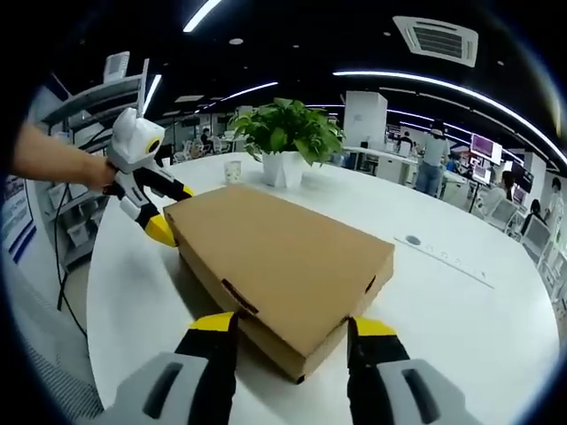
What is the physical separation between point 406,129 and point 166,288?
7.110 metres

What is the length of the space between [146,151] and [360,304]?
0.293 m

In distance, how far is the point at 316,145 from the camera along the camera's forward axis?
1.817 feet

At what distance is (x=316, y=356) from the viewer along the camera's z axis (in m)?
0.088

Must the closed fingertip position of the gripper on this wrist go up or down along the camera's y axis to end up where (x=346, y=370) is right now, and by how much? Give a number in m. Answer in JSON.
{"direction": "down", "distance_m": 0.087}

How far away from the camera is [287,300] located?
10.8cm

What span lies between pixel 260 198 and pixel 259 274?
141mm

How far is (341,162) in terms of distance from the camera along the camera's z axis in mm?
3506

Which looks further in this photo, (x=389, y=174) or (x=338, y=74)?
(x=338, y=74)

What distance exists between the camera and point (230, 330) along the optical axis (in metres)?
0.086

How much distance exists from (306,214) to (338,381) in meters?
0.182

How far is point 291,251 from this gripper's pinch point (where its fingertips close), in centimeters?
4.5

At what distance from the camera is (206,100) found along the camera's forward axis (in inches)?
184.57

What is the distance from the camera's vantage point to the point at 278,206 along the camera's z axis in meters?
0.225

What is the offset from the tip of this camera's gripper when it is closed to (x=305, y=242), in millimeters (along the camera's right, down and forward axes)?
(1, -44, 34)

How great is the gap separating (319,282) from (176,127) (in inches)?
284.75

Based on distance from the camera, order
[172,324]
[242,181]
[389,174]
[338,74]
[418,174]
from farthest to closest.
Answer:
[338,74] → [389,174] → [418,174] → [242,181] → [172,324]

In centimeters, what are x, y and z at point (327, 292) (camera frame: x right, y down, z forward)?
(2.3, 4.1, 11.3)

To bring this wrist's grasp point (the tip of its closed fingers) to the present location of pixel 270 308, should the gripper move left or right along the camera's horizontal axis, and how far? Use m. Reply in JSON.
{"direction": "left", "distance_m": 0.023}

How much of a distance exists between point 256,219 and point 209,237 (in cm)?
5.5

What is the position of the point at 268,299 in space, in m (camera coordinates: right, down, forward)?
(-0.014, 0.043, 0.108)

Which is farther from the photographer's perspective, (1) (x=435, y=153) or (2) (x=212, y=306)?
(1) (x=435, y=153)

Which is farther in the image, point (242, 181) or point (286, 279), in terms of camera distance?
point (242, 181)

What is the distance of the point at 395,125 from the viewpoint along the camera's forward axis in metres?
5.034

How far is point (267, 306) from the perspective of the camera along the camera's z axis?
0.339ft

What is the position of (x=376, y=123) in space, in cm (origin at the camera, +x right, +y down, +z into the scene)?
(239.9, -296.2, 422.4)

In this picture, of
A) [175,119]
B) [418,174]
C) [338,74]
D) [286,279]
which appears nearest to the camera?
[286,279]
